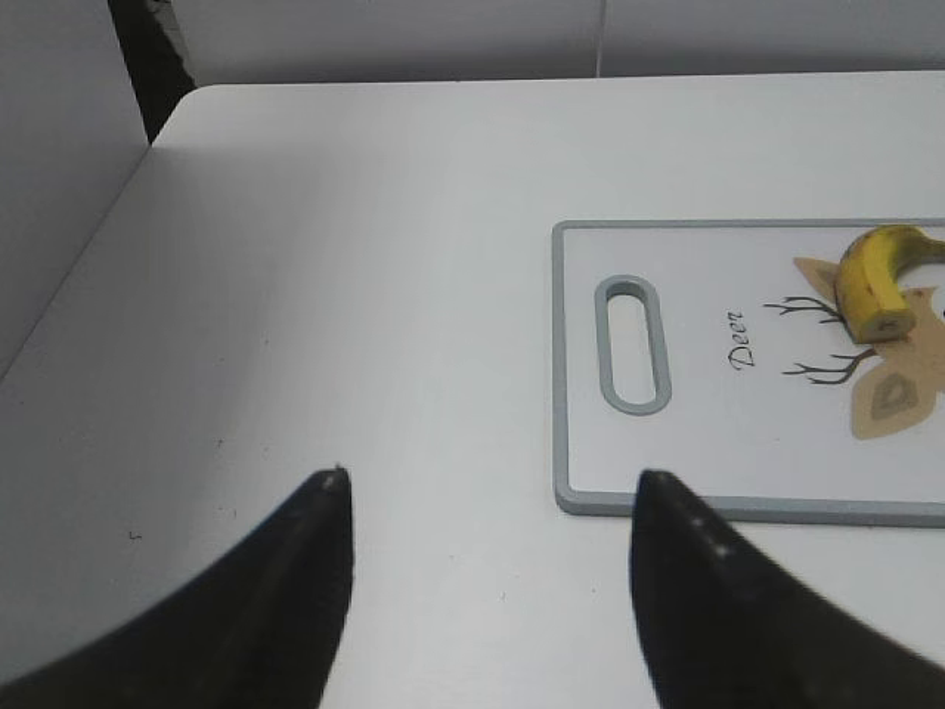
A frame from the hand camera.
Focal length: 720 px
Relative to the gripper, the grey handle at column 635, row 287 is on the right.
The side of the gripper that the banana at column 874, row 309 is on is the right.
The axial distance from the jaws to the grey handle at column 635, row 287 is 36 centimeters.
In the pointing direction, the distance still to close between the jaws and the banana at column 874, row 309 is 29 centimeters.
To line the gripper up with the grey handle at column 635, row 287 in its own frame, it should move 10 centimeters right and 7 centimeters down.
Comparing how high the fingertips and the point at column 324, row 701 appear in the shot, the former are higher.
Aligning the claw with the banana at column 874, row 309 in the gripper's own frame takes 22 centimeters right and 6 centimeters down.
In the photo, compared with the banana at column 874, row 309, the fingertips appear lower.
